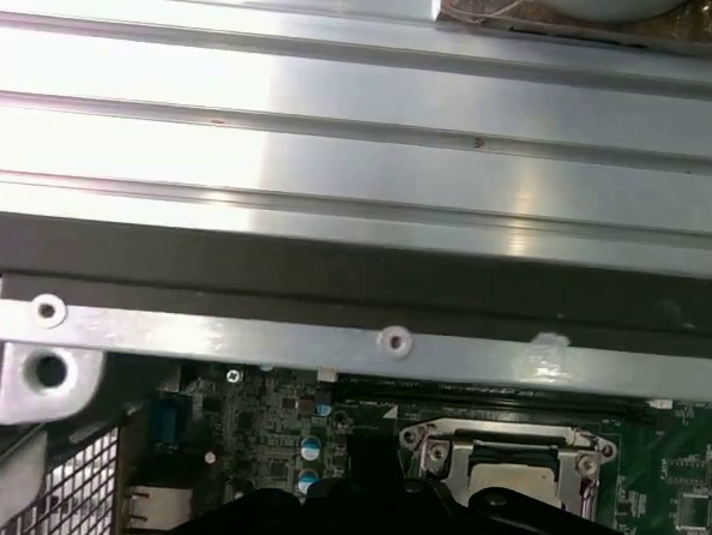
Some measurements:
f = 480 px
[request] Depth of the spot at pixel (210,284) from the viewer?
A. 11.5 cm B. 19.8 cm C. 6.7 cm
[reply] C
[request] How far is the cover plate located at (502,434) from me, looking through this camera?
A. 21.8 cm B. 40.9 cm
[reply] A
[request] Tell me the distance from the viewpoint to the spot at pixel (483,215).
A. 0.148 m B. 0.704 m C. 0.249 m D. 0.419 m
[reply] C
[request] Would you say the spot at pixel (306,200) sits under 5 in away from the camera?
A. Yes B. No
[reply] B
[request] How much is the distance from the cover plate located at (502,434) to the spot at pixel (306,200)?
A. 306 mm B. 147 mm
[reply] B
